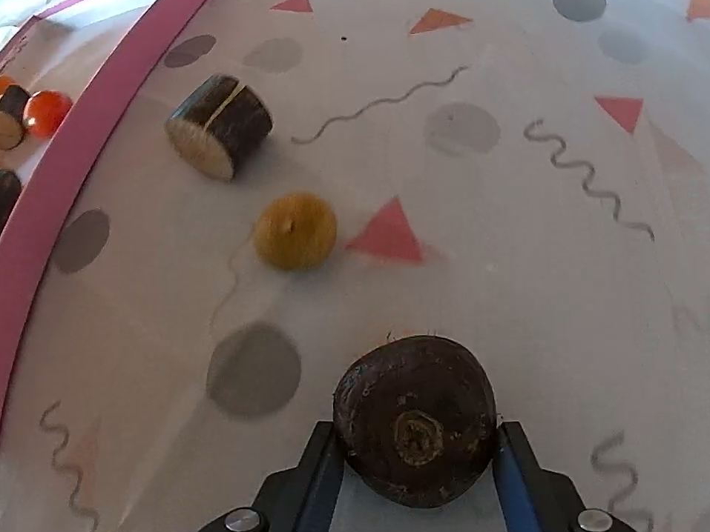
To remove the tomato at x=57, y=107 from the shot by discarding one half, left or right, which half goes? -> left
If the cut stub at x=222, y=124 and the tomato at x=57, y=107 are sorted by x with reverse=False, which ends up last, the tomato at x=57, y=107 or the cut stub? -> the cut stub
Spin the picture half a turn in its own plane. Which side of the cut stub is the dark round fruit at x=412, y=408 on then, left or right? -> left
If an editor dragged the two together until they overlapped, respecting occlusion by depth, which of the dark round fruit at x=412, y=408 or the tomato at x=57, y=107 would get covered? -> the tomato
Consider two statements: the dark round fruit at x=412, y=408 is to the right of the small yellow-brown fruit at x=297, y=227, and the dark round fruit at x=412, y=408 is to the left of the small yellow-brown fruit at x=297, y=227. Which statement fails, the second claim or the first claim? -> the second claim
